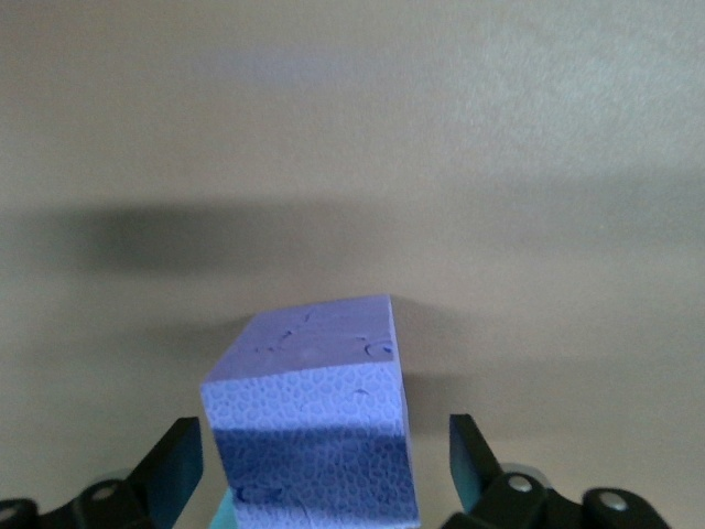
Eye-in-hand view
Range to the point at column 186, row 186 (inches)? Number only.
7.0
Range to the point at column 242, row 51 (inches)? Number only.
6.5
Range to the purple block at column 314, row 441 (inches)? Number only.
5.1
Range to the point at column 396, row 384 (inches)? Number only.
4.8
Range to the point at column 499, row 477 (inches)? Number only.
4.3
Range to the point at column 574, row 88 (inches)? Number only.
6.3
